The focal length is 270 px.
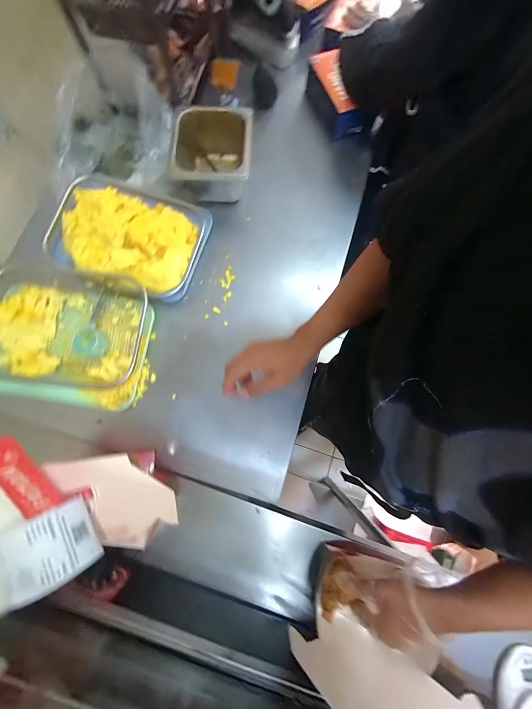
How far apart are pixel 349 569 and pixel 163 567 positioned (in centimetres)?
32.6

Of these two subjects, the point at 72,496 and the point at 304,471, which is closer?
the point at 72,496

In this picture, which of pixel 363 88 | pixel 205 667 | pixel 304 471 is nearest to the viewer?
pixel 205 667

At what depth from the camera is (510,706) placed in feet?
1.379

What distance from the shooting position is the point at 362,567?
1.449 ft

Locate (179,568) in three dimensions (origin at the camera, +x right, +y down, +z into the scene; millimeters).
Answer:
(-157, 392, 479)

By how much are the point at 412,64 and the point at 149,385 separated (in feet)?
2.670

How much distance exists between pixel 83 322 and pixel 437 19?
844mm

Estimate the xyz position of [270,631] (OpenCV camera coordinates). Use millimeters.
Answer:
(7, 441, 418)

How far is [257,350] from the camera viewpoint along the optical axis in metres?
0.413

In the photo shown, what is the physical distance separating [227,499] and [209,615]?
0.163m

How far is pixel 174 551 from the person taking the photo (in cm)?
48.7

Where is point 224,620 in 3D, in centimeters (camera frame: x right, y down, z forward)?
(-6.5, 42.0, 41.4)

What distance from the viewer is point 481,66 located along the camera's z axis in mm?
519

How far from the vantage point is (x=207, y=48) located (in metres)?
0.631

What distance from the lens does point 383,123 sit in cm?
60.4

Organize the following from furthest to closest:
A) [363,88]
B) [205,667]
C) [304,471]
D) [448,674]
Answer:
[304,471] > [363,88] > [448,674] > [205,667]

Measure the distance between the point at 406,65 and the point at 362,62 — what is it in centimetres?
8.9

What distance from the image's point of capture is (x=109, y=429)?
49.3 cm

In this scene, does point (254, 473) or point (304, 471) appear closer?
point (254, 473)

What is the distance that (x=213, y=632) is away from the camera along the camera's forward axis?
15.16 inches

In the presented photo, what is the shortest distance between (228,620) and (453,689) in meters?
0.392

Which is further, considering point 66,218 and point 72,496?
point 66,218
